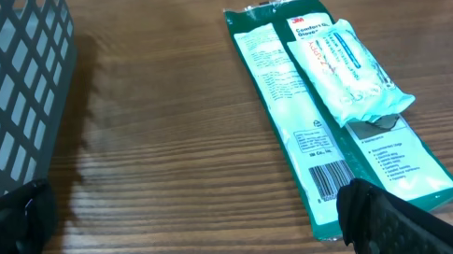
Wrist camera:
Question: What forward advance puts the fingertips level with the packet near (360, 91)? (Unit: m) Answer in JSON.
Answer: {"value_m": 0.193}

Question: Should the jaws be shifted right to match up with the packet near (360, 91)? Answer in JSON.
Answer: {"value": true}

